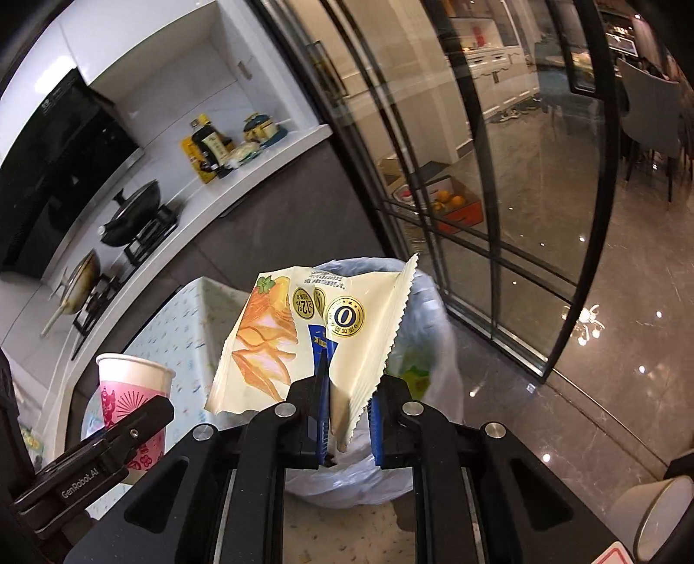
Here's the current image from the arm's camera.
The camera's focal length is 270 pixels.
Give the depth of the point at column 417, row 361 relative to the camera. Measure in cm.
28.3
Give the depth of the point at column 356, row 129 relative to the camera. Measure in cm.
75.3
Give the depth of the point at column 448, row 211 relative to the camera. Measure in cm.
63.8
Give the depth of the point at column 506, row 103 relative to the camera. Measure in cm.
29.6
